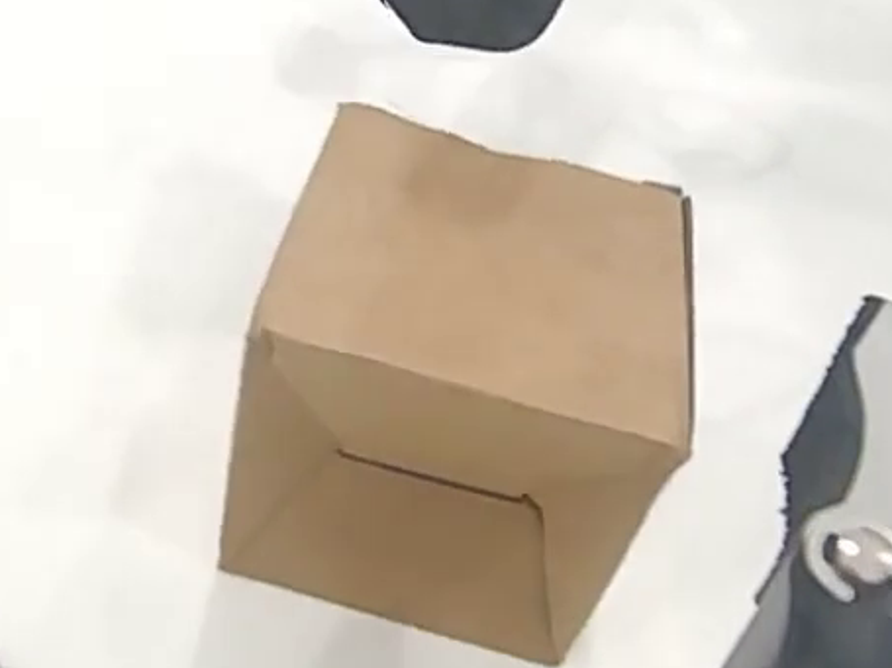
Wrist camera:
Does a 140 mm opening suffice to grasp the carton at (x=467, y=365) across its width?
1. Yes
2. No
1. Yes
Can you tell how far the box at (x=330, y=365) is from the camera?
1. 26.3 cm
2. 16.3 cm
2. 16.3 cm
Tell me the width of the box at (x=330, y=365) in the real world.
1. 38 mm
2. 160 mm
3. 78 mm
3. 78 mm
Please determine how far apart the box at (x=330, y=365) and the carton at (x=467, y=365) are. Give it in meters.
0.024 m
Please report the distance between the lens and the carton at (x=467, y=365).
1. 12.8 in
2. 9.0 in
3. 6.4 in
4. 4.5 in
3. 6.4 in
